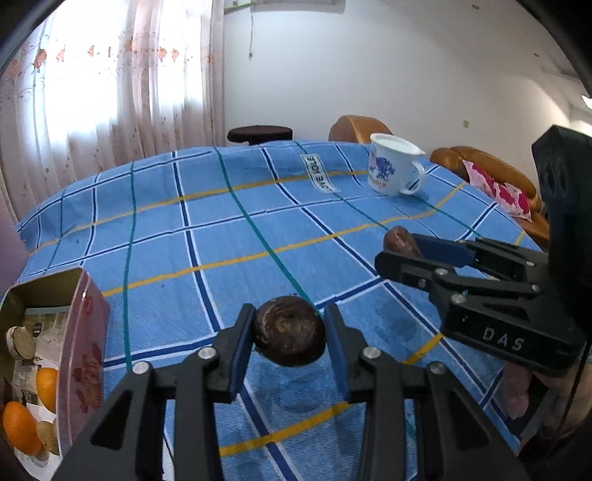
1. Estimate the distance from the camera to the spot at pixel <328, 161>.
About 39.4 cm from the camera.
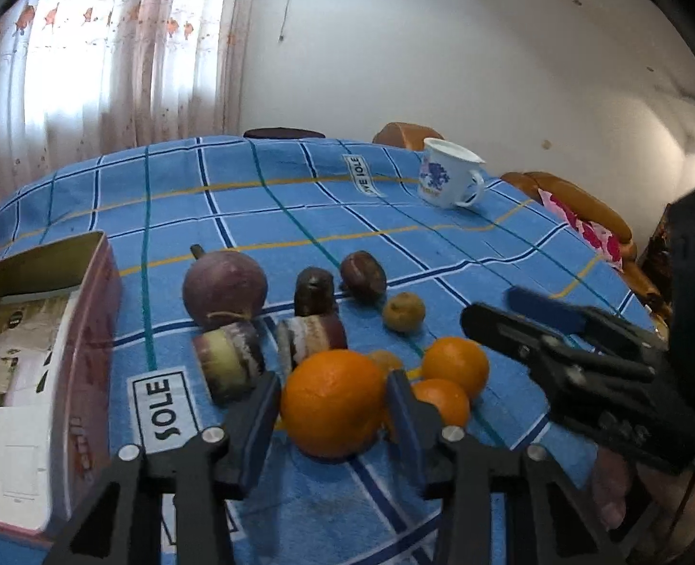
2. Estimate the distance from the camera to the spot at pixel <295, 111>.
About 216.6 cm from the camera.
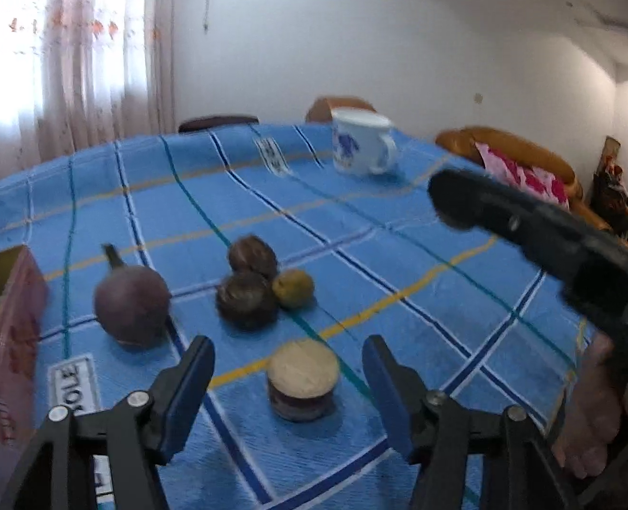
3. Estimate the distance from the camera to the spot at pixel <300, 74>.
About 213.7 cm from the camera.
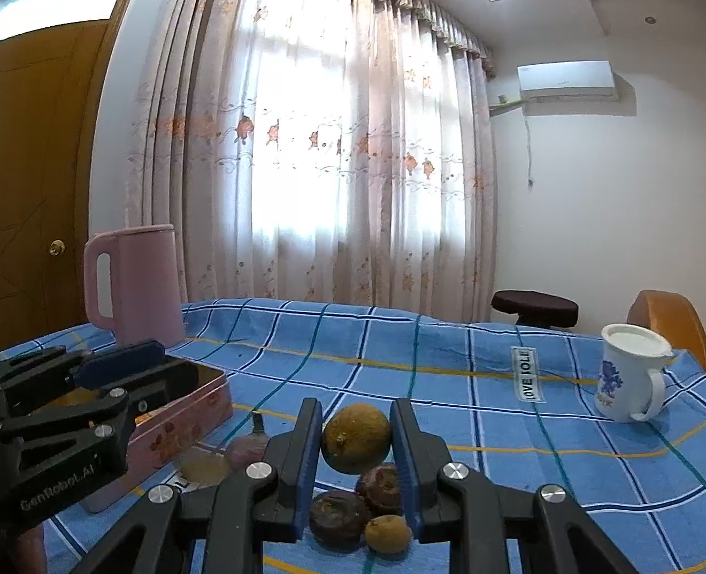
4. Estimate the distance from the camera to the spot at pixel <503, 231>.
About 243.0 cm from the camera.
